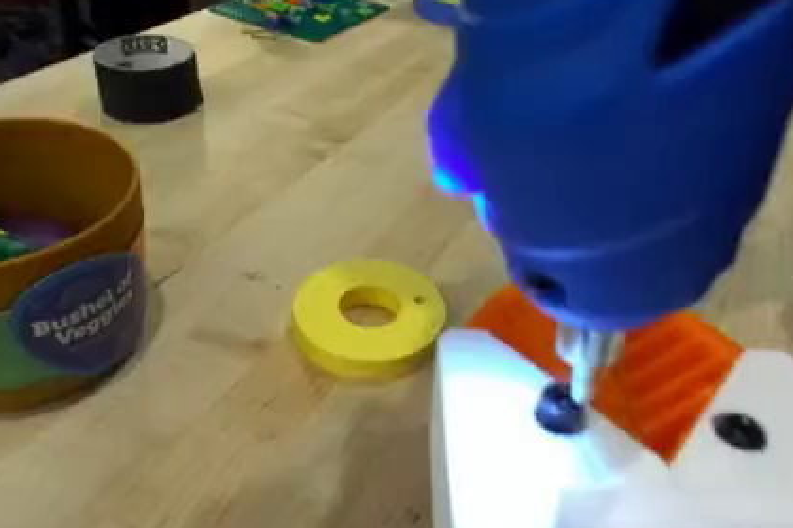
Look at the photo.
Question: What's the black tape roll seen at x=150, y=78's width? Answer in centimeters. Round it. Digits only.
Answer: 8

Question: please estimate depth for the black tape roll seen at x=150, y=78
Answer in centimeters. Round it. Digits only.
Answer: 57

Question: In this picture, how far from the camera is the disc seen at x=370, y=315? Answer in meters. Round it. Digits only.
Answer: 0.41

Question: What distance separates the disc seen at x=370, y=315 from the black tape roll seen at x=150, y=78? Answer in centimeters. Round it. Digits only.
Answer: 30

